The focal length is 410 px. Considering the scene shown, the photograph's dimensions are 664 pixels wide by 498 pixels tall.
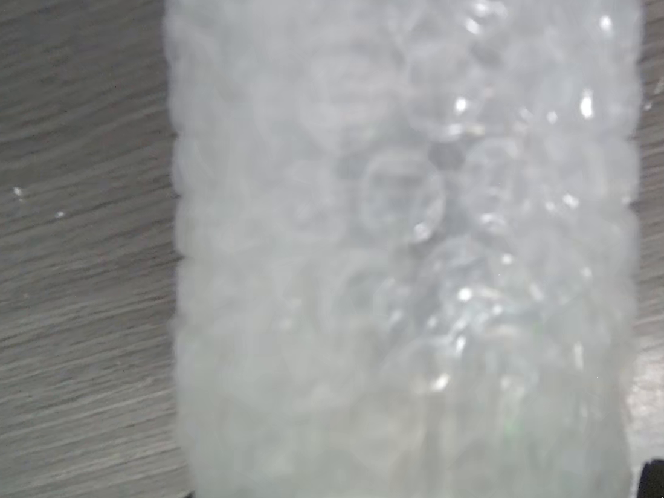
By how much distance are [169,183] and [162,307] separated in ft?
0.113

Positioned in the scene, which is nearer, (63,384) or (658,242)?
(658,242)

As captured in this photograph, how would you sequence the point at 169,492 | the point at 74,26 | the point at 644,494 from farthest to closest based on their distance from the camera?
the point at 169,492
the point at 74,26
the point at 644,494

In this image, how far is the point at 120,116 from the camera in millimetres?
128

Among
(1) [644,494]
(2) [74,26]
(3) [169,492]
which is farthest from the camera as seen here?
(3) [169,492]

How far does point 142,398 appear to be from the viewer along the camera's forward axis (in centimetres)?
14.4

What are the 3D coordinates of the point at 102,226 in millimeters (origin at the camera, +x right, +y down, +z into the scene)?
(-62, -6, 136)

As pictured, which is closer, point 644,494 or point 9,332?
point 644,494

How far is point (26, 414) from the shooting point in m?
0.154

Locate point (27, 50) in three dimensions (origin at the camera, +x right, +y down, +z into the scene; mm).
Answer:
(-76, -48, 131)

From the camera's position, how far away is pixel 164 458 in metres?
0.147

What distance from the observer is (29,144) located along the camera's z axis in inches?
5.37

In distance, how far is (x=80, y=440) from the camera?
0.152 m

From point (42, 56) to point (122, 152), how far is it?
0.029 metres

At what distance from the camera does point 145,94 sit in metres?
0.125

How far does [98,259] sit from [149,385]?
0.038 m

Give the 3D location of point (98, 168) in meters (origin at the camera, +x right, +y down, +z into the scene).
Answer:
(-0.061, -0.020, 0.133)

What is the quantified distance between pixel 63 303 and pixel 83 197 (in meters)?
0.031

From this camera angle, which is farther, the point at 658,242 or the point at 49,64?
the point at 49,64

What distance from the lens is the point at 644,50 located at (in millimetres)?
87

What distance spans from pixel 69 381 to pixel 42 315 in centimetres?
2.0

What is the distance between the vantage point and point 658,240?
93 millimetres

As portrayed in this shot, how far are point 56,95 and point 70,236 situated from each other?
0.117 feet
